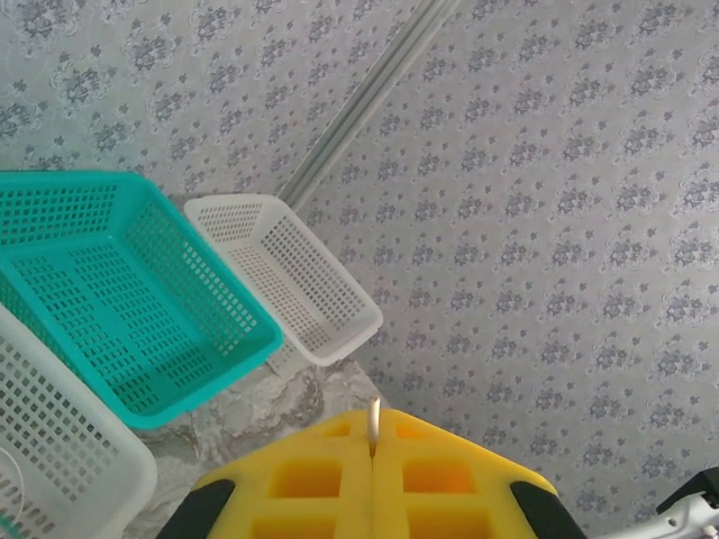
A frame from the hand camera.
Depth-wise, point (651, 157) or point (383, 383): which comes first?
point (651, 157)
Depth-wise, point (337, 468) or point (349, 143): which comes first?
point (337, 468)
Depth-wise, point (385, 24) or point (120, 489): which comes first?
point (120, 489)
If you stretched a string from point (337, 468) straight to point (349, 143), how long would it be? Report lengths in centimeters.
89.9
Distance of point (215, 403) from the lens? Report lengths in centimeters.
60.6
